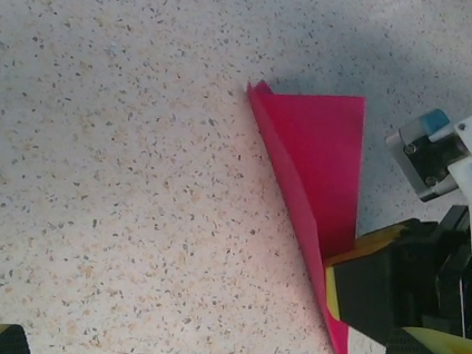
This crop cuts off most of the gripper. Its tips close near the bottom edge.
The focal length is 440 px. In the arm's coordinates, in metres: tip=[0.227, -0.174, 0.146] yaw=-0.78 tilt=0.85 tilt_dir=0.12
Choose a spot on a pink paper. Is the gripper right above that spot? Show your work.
Pink paper: at (310, 133)
Where the gripper would land: (43, 297)
Offset right in the image ≈ 0.153 m
Offset up in the image ≈ 0.098 m
Image right, in the arm's axes = (cos(yaw), sin(yaw)) = (cos(-0.78), sin(-0.78)) = (0.711, -0.703)
Image up, in the arm's axes = (-sin(yaw), cos(yaw)) = (0.703, 0.711)
Move = offset right × image right + offset up × image up = 0.153 × (0.711, -0.703) + 0.098 × (0.703, 0.711) = (0.178, -0.038) m
Target = tip + move = (0.227, -0.174) + (0.178, -0.038) = (0.405, -0.212) m
Distance to move = √(0.178² + (-0.038)²) = 0.182 m
Lined up (within 0.02 m)? 0.182 ≥ 0.02, so no
